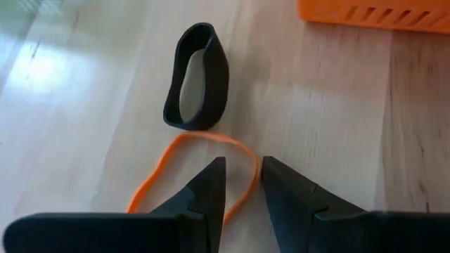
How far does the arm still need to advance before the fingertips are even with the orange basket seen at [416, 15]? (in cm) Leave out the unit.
1.1

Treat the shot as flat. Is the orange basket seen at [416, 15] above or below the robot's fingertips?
above

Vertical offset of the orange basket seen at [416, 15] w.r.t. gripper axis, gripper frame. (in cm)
6.8 up

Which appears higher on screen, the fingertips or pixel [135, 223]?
the fingertips

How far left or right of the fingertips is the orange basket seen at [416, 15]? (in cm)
7.1 right

